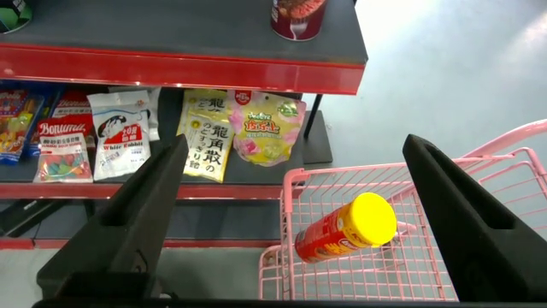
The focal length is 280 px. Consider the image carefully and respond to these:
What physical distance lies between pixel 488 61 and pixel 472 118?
1.868 ft

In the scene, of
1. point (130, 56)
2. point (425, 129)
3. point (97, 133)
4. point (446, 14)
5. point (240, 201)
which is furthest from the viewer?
point (446, 14)

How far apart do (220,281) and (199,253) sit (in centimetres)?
13.2

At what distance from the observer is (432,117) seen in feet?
5.246

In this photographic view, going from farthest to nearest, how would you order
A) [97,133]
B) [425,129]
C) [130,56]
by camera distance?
1. [425,129]
2. [97,133]
3. [130,56]

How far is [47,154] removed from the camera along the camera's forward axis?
0.667 metres

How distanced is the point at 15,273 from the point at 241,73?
48.98 inches

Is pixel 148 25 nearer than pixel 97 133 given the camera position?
Yes

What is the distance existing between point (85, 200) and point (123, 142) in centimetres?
52.5

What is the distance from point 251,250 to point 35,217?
77.9 cm

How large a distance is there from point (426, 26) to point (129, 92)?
2.105 metres

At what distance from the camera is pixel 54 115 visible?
719 millimetres

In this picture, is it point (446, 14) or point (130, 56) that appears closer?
point (130, 56)

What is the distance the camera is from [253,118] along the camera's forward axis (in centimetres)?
61.7

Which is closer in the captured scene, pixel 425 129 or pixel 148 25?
pixel 148 25

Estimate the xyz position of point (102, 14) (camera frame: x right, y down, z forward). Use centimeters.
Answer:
(-20.6, -17.6, 33.9)

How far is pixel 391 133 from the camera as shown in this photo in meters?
1.526

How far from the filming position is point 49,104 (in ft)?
2.412

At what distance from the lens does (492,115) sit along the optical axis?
1.655 m

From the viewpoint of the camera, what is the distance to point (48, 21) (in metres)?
0.323

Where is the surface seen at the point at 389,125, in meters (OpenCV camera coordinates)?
(0.650, -0.179, 1.548)

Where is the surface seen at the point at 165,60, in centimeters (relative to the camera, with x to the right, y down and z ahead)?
(-12.3, -11.3, 32.2)

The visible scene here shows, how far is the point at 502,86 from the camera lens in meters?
1.776
